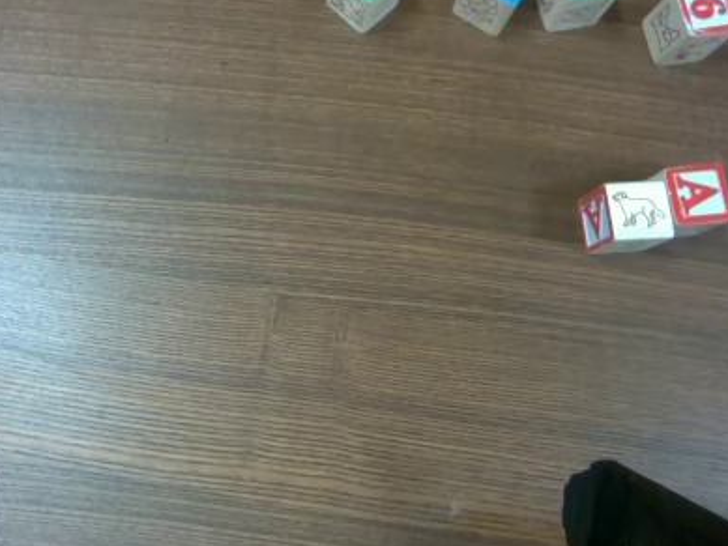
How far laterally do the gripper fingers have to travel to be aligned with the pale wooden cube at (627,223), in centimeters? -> right by 16.1 cm
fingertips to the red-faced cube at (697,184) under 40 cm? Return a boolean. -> true
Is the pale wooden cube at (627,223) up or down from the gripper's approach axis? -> down
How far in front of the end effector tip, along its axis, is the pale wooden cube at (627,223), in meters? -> approximately 0.201 m
